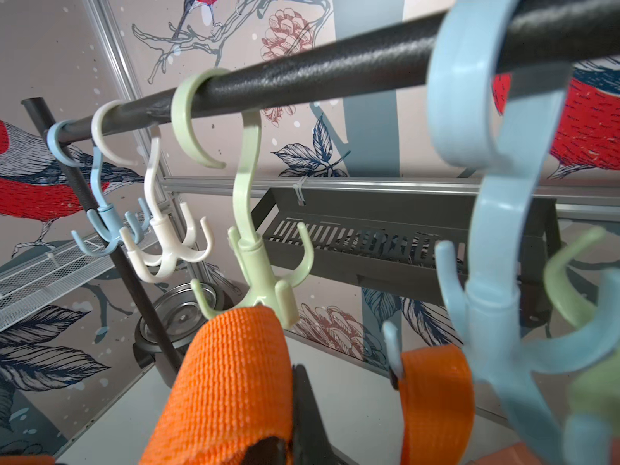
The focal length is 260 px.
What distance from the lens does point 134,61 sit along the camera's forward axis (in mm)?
585

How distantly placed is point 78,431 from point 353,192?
85.3 centimetres

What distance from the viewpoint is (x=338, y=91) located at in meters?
0.09

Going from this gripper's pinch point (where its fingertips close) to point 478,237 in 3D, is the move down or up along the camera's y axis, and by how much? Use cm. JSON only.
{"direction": "up", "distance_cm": 4.8}

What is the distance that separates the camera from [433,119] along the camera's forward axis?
6.9cm

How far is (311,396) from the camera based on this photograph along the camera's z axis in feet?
0.25

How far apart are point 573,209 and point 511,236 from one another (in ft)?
1.07

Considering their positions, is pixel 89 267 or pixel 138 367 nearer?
pixel 89 267

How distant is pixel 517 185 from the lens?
80 mm

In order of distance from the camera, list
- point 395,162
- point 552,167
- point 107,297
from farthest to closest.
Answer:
point 107,297 > point 395,162 > point 552,167

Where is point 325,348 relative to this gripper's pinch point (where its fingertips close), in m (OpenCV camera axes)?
(0.046, 0.237, 0.608)

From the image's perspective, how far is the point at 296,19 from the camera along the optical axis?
0.41 meters

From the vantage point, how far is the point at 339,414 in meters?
0.55

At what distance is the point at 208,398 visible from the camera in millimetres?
65

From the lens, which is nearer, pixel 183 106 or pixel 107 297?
pixel 183 106

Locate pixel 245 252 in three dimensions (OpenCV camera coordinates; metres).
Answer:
(-0.039, 0.011, 0.153)

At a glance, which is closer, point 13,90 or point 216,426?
point 216,426

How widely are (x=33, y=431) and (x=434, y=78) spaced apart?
917 mm

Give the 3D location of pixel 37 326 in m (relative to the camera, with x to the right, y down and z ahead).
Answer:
(-0.599, 0.192, 0.522)

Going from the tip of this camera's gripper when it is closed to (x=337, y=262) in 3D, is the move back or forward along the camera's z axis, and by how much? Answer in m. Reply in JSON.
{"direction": "forward", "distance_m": 0.260}

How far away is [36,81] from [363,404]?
0.91 meters

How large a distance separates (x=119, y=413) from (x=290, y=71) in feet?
2.66

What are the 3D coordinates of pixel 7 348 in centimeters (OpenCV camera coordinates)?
(-62.3, 22.3, 48.4)

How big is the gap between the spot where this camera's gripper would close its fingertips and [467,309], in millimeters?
70

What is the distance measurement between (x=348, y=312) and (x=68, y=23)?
860 mm

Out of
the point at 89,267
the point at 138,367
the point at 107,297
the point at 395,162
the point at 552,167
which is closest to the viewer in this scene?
the point at 552,167

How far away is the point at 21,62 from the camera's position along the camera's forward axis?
0.46 metres
